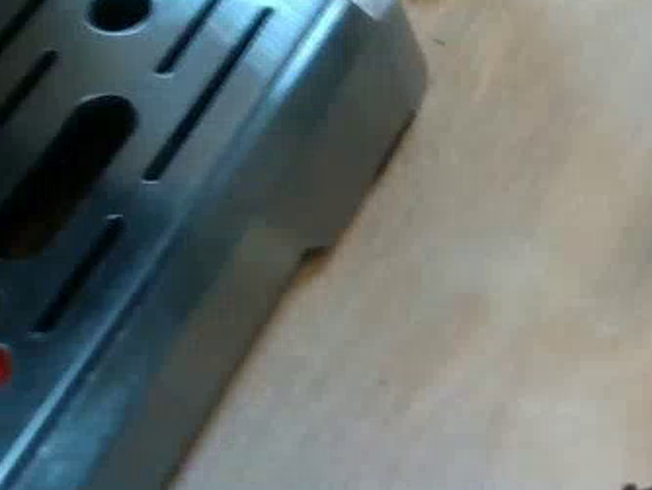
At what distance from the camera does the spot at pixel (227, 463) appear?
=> 32.8 cm
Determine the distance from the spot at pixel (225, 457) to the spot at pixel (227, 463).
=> 0.2 cm
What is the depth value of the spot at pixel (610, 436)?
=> 32.0 cm
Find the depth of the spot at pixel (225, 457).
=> 32.9 cm
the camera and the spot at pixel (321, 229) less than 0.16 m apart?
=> No
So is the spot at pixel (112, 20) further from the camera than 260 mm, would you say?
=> Yes
